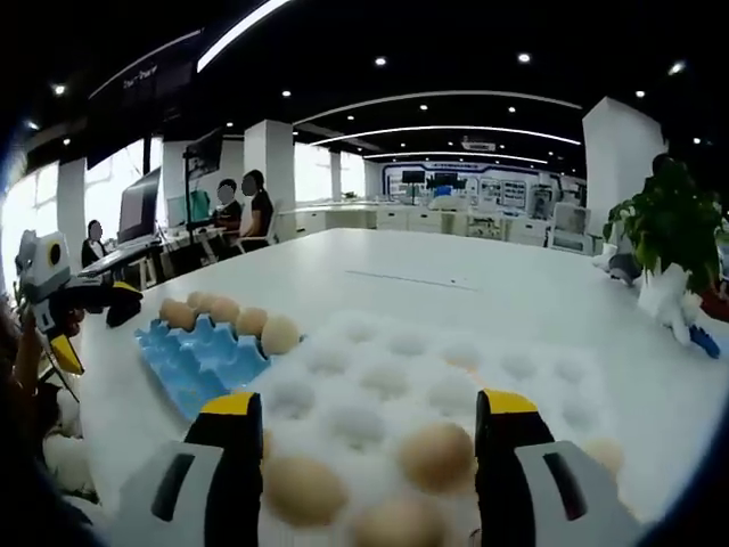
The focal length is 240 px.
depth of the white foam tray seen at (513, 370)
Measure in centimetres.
About 17.0 centimetres from the camera.
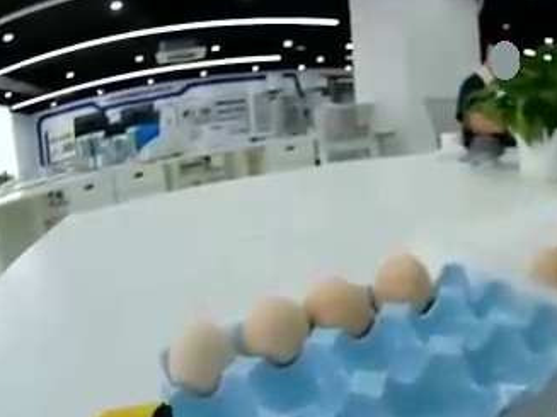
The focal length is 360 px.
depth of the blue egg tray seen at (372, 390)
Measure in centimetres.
About 14.1 centimetres from the camera.
